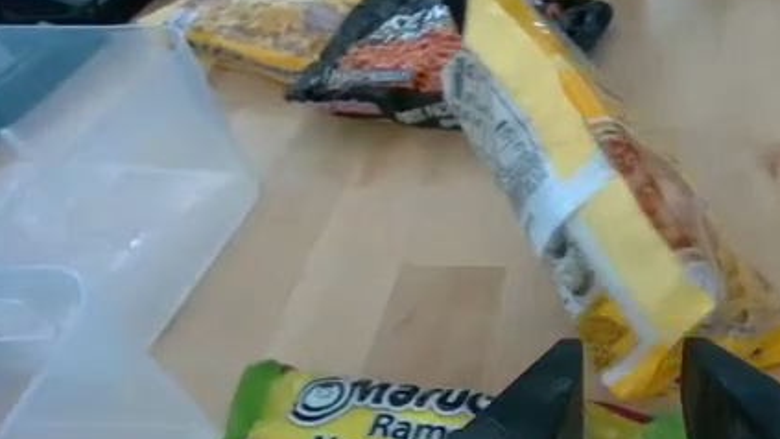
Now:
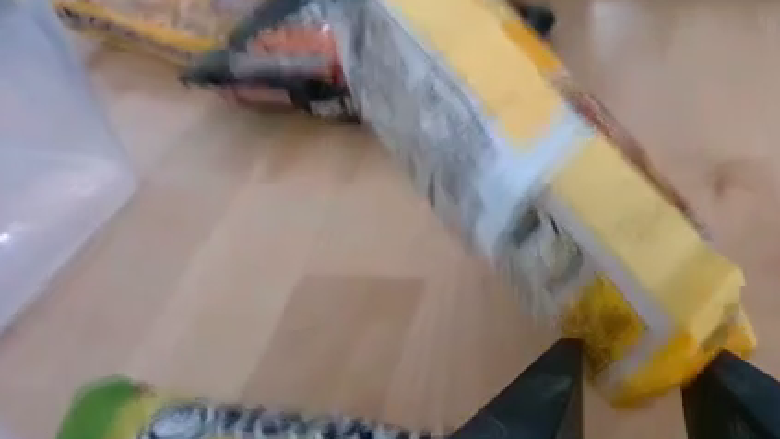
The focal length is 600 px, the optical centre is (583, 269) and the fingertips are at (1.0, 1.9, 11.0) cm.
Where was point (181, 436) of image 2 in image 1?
[326, 405]
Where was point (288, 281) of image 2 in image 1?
[391, 271]
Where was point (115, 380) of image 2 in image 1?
[266, 363]
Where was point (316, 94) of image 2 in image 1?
[401, 107]
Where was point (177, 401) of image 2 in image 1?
[319, 378]
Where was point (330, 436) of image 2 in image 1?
[444, 404]
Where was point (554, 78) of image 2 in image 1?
[595, 123]
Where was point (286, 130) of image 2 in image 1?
[375, 135]
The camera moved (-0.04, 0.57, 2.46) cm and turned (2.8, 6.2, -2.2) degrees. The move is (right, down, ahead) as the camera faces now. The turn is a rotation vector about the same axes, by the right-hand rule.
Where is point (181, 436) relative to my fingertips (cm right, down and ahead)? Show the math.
In image 1: (326, 405)
Lens distortion: small
Without the rotation = (326, 405) rotated by (-2.8, -6.2, 2.2) degrees = (235, 433)
Parallax in x = 235 - 181 = 54 px
Pixels from centre = 235 - 583 = -348 px
Depth = (focal length × move right - pixels from centre × move ahead) / parallax = (600 × (-0.04) - (-348) × 2.46) / 54 = (-24 - (-856.08)) / 54 = 832.08 / 54 = 15.4 cm
Right of the camera ≈ -10.5 cm
Down from the camera ≈ 4.3 cm
Offset = (right, down, depth) - fingertips = (-10.5, 4.3, 15.4) - (1.0, 1.9, 11.0) = (-11.5, 2.4, 4.4) cm
Between the fingers? no
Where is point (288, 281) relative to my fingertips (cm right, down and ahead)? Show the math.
In image 1: (391, 271)
Lens distortion: small
Without the rotation = (391, 271) rotated by (-2.8, -6.2, 2.2) degrees = (316, 292)
Parallax in x = 316 - 288 = 28 px
Pixels from centre = 316 - 583 = -267 px
Depth = (focal length × move right - pixels from centre × move ahead) / parallax = (600 × (-0.04) - (-267) × 2.46) / 28 = (-24 - (-656.82)) / 28 = 632.82 / 28 = 22.6 cm
Right of the camera = (x - centre x) × depth / focal length = (288 - 583) × 22.6 / 600 = -11.1 cm
Down from the camera = (y - centre y) × depth / focal length = (281 - 269) × 22.6 / 600 = 0.5 cm
Offset = (right, down, depth) - fingertips = (-11.1, 0.5, 22.6) - (1.0, 1.9, 11.0) = (-12.1, -1.4, 11.6) cm
Between the fingers? no
